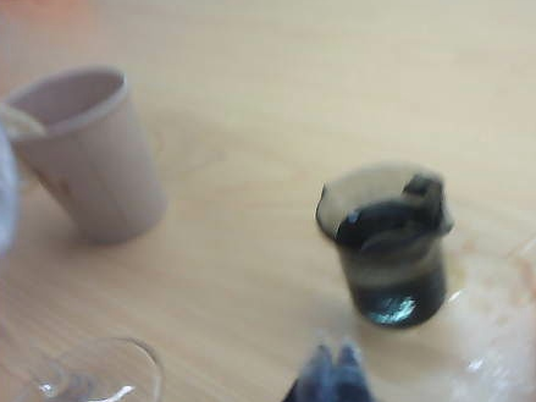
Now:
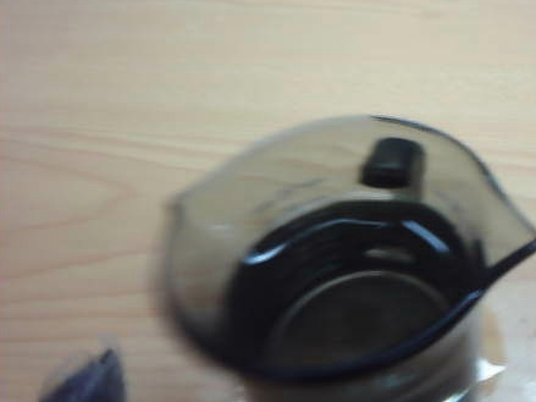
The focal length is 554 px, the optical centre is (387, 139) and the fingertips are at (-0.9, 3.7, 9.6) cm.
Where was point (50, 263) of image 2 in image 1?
[258, 205]
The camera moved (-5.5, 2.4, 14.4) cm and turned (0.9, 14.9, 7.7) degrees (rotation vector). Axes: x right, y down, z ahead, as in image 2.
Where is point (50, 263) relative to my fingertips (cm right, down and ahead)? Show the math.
Match in image 1: (258, 205)
Lens distortion: small
Corrected for the turn = (258, 205) rotated by (-0.9, -14.9, -7.7) degrees = (105, 250)
Disparity in x = 105 − 50 = 55 px
Pixels from centre = 105 − 387 = -282 px
Depth = (focal length × move right − pixels from centre × move ahead) / disparity = (554 × (-5.5) − (-282) × 14.4) / 55 = (-3047 − (-4060.8)) / 55 = 1013.8 / 55 = 18.4 cm
Right of the camera = (x − centre x) × depth / focal length = (50 − 387) × 18.4 / 554 = -11.2 cm
Down from the camera = (y − centre y) × depth / focal length = (263 − 139) × 18.4 / 554 = 4.1 cm
Offset = (right, down, depth) − fingertips = (-11.2, 4.1, 18.4) − (-0.9, 3.7, 9.6) = (-10.3, 0.4, 8.8) cm
Between the fingers? no
